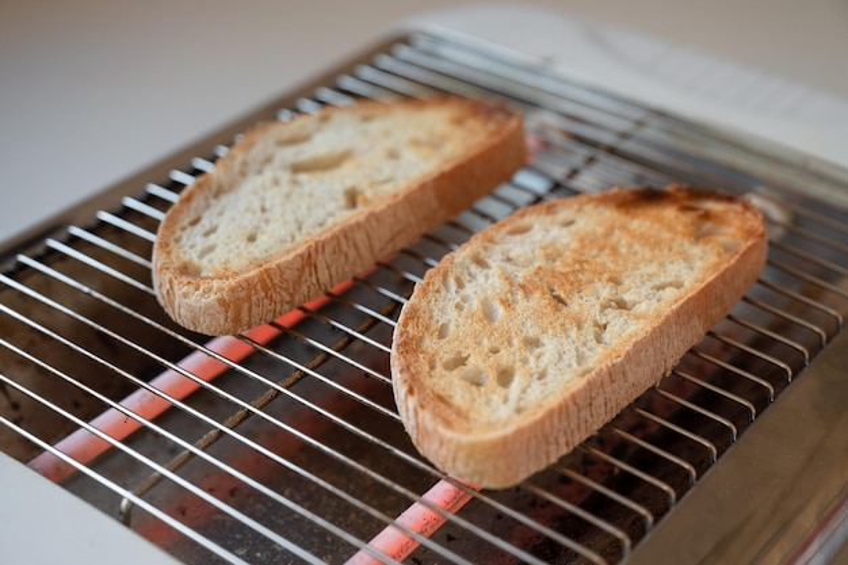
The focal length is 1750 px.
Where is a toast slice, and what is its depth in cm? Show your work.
Position in the image: (562, 321)
Endpoints: (405, 424), (752, 205)
Size in the image = √((752 − 405)² + (424 − 205)²) = 410 px
Physical size ≈ 11.9 cm
Distance = focal length × physical size / size in the image = 1750 × 11.9 / 410 = 50.8 cm
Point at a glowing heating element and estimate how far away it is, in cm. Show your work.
Position in the image: (168, 386)
Endpoints: (38, 470), (350, 281)
Size in the image = √((350 − 38)² + (470 − 281)²) = 365 px
Physical size ≈ 11.1 cm
Distance = focal length × physical size / size in the image = 1750 × 11.1 / 365 = 53.2 cm
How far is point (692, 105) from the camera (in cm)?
62.2
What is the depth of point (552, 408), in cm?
46.9
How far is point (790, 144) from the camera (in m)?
0.60
